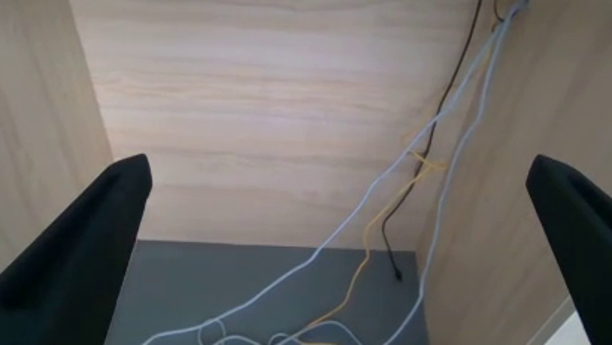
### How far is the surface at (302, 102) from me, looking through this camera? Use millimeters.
1048 mm

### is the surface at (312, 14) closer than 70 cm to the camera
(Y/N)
N

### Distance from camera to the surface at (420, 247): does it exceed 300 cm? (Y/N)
N

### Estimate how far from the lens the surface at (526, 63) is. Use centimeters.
82 cm

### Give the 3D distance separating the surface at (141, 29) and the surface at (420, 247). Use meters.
0.87 m

